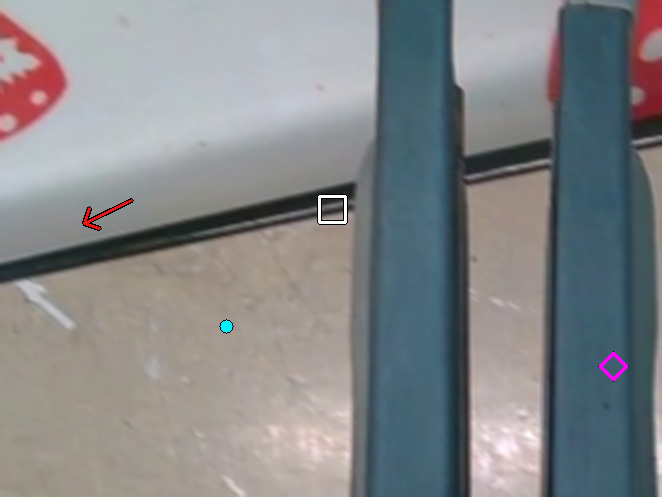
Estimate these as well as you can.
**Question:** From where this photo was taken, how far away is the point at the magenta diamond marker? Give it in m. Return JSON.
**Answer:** {"result_m": 0.080}

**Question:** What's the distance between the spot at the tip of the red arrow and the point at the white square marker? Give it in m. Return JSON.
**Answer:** {"result_m": 0.084}

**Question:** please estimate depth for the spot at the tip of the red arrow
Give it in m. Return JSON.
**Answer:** {"result_m": 0.285}

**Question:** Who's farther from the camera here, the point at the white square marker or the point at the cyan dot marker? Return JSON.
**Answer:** {"result": "point at the cyan dot marker"}

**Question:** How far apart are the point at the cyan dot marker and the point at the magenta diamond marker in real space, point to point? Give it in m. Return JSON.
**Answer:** {"result_m": 0.208}

